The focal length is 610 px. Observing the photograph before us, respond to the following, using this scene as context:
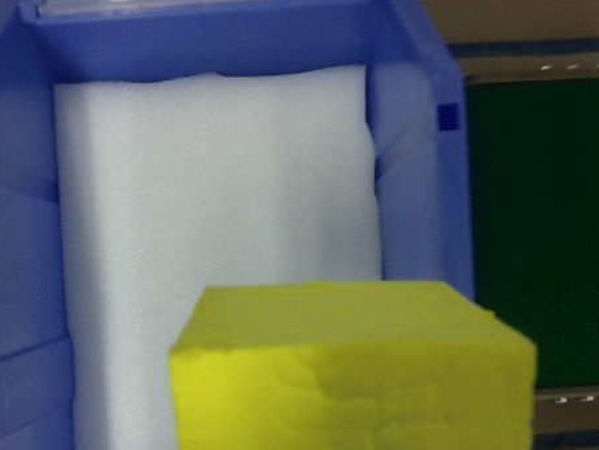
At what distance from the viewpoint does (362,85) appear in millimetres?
334

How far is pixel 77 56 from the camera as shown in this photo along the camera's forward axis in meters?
0.312

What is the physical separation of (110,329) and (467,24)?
27.3 cm

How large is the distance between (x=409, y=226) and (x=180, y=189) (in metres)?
0.127

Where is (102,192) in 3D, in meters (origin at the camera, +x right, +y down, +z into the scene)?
(-0.105, -0.018, 0.325)

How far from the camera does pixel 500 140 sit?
0.982 ft

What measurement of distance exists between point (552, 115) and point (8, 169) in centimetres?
25.4

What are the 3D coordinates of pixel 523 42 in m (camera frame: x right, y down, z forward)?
(0.135, -0.110, 0.376)

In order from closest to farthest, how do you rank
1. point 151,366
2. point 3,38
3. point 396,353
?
point 396,353 < point 3,38 < point 151,366

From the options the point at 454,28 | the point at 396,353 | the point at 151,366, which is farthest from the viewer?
the point at 454,28

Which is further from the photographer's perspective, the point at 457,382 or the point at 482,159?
the point at 482,159

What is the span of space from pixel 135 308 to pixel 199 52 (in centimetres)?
13.9

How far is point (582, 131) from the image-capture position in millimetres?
301

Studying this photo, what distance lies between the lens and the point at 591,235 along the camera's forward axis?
30.0 centimetres

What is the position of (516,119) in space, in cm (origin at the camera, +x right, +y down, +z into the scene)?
(10.5, -5.1, 30.0)

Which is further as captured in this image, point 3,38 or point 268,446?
point 3,38

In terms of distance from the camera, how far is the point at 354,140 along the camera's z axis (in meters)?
0.333

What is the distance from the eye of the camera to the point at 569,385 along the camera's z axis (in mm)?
294

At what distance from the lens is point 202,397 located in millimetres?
92

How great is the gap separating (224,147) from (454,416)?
0.255 metres

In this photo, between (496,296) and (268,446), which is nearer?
(268,446)

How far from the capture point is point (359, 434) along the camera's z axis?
0.308 feet

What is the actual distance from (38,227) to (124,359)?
82 millimetres
